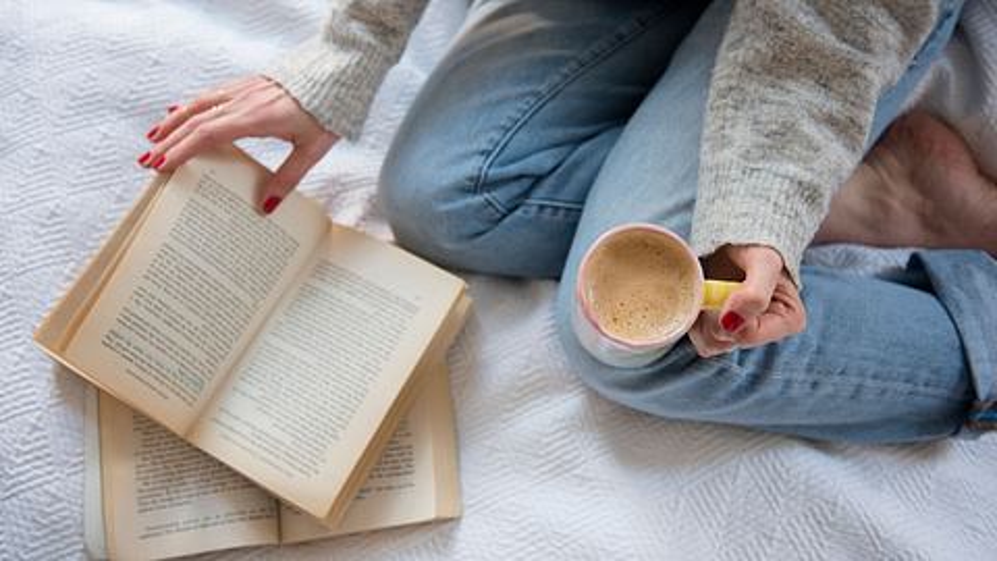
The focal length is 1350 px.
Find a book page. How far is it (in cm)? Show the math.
Location: (329, 368)
Edges: (254, 478), (408, 254)
Size in pixels = √((408 - 254)² + (478 - 254)²) = 272 px
Physical size ≈ 18.0 cm
Depth = focal length × physical size / size in pixels = 1350 × 18.0 / 272 = 89.3 cm
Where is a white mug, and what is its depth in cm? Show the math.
Location: (684, 294)
Edges: (578, 339), (698, 260)
Size in pixels = √((698 - 578)² + (339 - 260)²) = 144 px
Physical size ≈ 8.4 cm
Depth = focal length × physical size / size in pixels = 1350 × 8.4 / 144 = 78.8 cm
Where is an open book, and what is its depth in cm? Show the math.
Location: (256, 331)
Edges: (90, 264), (414, 389)
Size in pixels = √((414 - 90)² + (389 - 264)²) = 347 px
Physical size ≈ 22.5 cm
Depth = focal length × physical size / size in pixels = 1350 × 22.5 / 347 = 87.5 cm
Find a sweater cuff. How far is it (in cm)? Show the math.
Location: (757, 212)
Edges: (696, 206), (819, 221)
Size in pixels = √((819 - 696)² + (221 - 206)²) = 124 px
Physical size ≈ 7.3 cm
Depth = focal length × physical size / size in pixels = 1350 × 7.3 / 124 = 79.5 cm
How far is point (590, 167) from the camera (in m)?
0.96
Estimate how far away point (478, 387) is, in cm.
94.8
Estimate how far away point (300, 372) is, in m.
0.89
